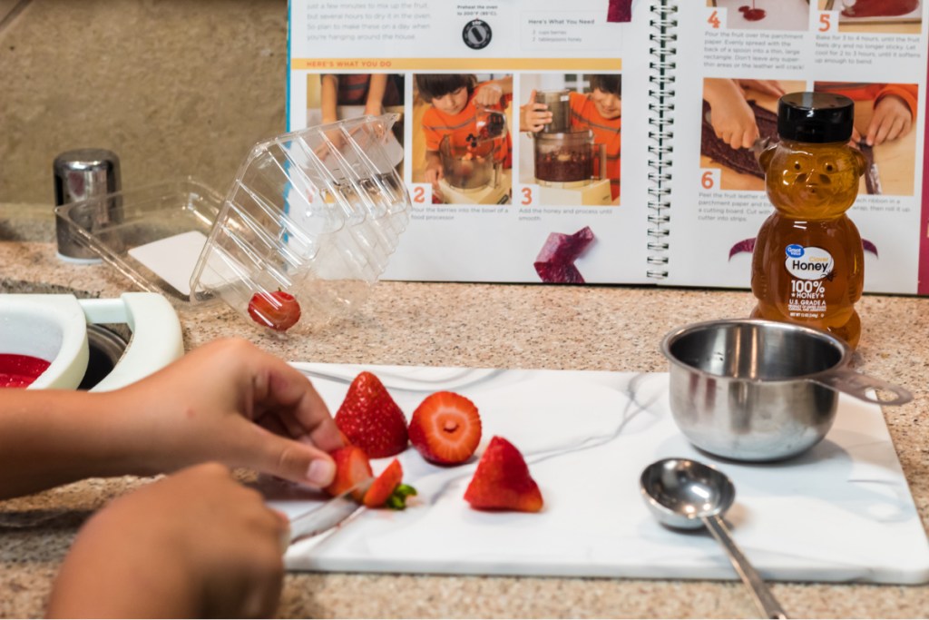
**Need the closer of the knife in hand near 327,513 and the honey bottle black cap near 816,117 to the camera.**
the knife in hand

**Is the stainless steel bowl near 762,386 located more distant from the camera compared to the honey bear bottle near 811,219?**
no

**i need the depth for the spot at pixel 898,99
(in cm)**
around 110.8 centimeters

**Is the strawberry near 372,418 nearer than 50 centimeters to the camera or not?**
no

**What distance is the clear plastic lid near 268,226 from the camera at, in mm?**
around 1123 millimeters

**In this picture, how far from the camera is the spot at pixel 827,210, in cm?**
around 101.3 centimeters

